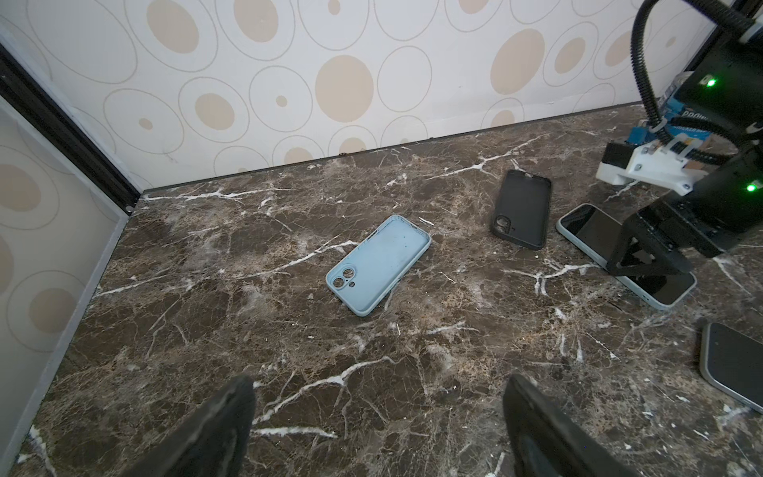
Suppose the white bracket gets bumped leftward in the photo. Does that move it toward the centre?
Yes
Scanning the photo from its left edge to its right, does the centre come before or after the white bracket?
Before
